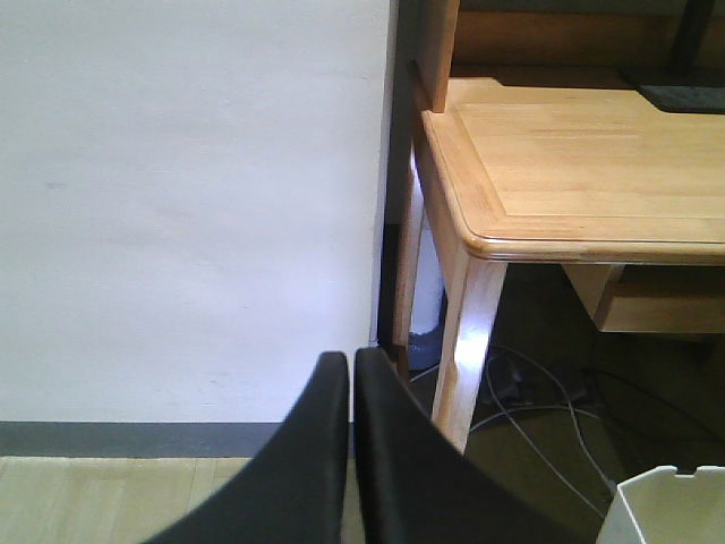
- what depth is the white wall at (194, 204) at
- 0.809 metres
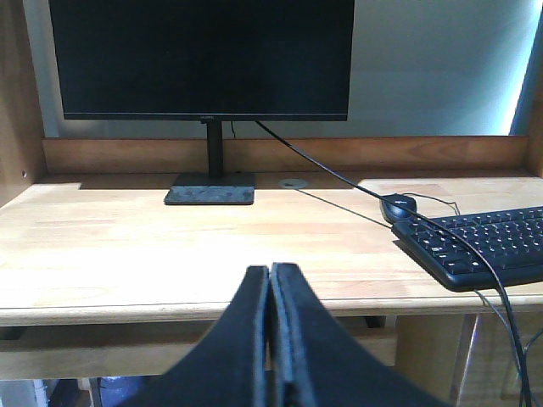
- what depth is the point at (333, 260) at
- 0.620 metres
